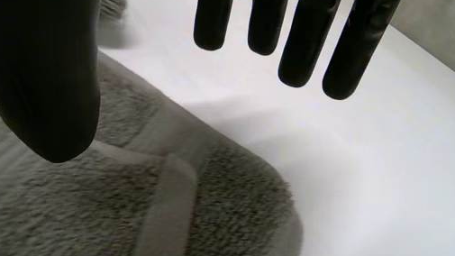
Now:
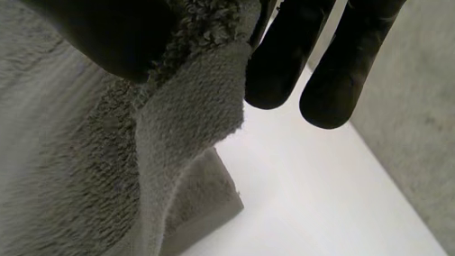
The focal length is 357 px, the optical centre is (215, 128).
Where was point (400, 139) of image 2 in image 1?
out of view
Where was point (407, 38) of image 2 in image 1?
out of view
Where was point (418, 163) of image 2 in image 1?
out of view
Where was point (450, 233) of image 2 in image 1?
out of view
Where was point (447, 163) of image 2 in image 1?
out of view
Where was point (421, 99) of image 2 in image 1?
out of view
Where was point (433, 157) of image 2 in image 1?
out of view
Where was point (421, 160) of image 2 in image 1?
out of view
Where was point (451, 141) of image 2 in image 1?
out of view
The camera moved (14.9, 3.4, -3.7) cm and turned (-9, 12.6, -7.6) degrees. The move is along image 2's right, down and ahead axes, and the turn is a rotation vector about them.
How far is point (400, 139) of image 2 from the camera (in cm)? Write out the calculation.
Match in image 1: out of view, so can't triangulate
Estimated depth: about 59.4 cm
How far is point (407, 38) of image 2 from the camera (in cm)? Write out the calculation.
Match in image 1: out of view, so can't triangulate
Estimated depth: about 55.8 cm
